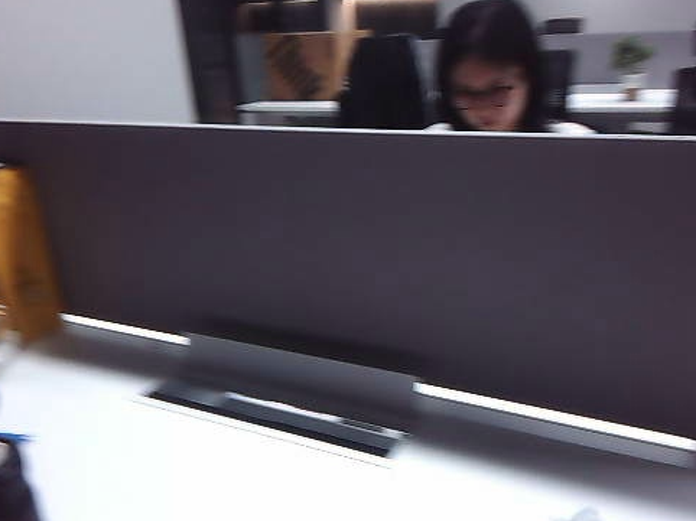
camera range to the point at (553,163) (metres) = 0.66
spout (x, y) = spout not found
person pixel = (490,67)
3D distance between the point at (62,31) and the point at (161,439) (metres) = 2.76
